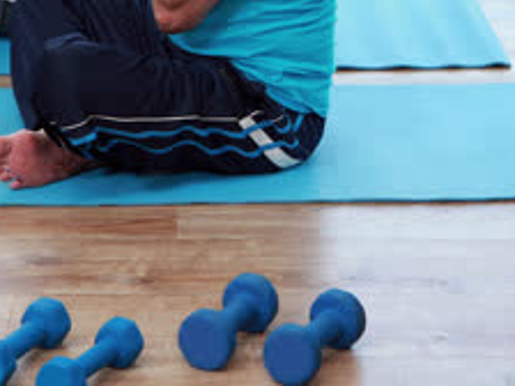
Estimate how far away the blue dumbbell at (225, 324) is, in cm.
184.4
